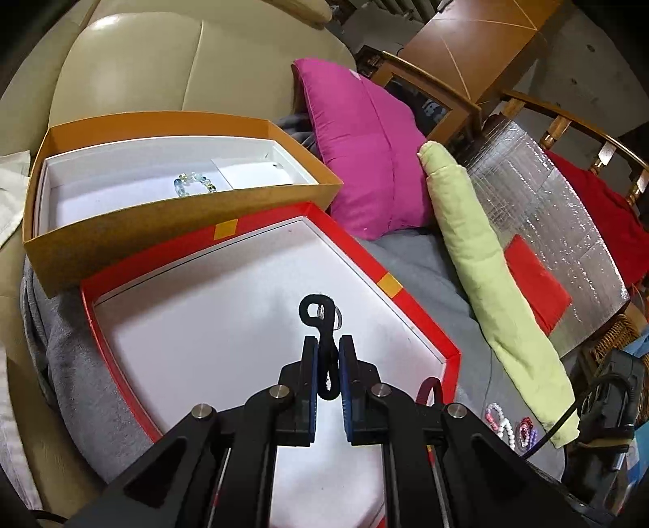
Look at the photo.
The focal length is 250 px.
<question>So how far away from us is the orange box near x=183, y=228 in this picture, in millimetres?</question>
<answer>176</answer>
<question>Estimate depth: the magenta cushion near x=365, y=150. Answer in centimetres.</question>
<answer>35.6</answer>
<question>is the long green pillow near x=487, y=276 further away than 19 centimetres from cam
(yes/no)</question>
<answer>yes</answer>
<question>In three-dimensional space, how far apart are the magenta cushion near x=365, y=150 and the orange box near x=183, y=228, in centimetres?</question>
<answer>30.2</answer>
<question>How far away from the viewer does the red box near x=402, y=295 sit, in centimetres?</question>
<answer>27.6</answer>
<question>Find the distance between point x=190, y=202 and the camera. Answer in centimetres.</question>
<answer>16.4</answer>
